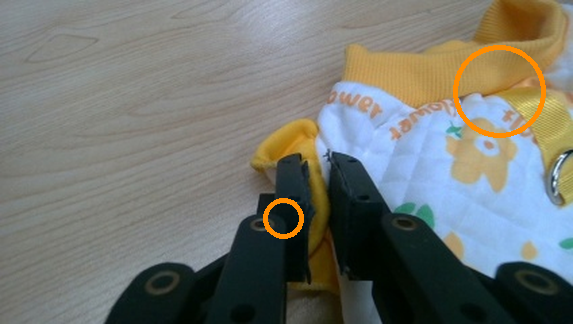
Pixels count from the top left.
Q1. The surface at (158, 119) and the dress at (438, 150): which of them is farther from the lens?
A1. I'd go with the surface at (158, 119).

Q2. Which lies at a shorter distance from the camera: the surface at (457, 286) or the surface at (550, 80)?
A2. It looks like the surface at (457, 286) is nearer.

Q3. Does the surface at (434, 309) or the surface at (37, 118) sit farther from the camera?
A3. The surface at (37, 118).

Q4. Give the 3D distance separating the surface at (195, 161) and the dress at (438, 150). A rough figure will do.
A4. Approximately 9 centimeters.

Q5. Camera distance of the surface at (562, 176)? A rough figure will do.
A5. Maybe 10 centimeters.

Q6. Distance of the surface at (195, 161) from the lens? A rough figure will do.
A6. It's about 12 centimeters away.

